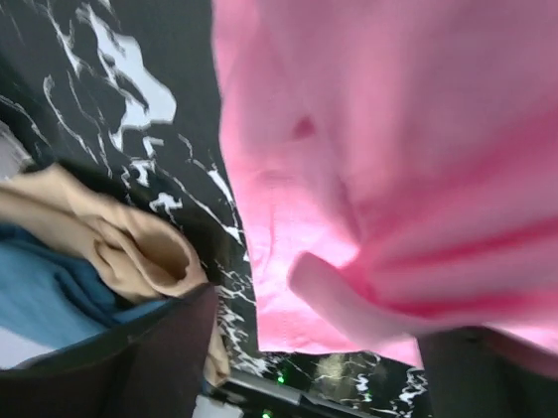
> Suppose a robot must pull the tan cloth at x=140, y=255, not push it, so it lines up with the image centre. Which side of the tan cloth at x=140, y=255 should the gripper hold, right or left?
right
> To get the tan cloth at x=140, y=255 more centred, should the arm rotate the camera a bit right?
no
